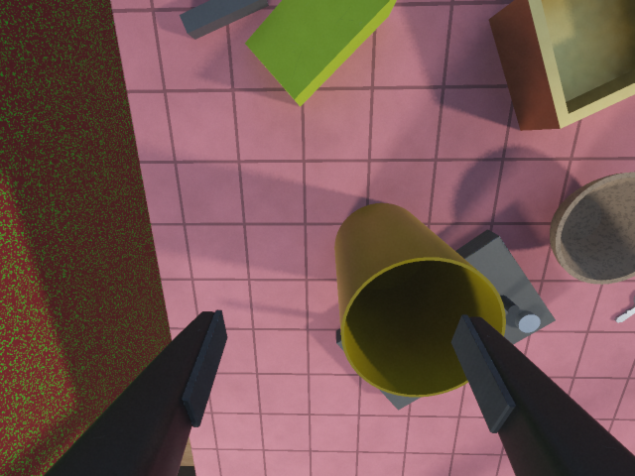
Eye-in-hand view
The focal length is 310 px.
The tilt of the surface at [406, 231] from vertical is 0°.
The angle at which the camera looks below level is 72°.
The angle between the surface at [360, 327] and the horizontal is 90°.
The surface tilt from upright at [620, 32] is 90°.
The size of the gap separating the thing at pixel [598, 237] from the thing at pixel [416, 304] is 9 cm.
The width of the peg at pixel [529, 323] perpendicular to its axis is 2 cm.
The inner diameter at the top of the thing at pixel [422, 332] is 8 cm.
